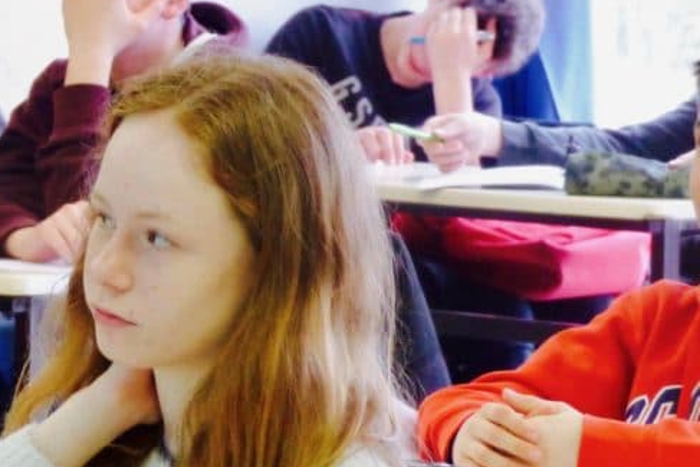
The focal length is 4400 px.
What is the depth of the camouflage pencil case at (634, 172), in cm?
785.9
